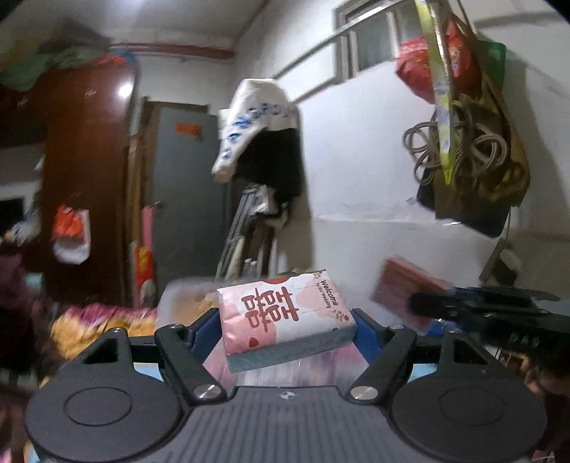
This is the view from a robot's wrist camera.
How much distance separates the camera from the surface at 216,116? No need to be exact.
250 cm.

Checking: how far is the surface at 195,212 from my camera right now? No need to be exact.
257 cm.

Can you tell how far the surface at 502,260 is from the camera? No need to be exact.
52 cm.

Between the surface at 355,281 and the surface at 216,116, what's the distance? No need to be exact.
233 cm.

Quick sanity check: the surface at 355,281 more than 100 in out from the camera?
No.

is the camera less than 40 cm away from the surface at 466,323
Yes.

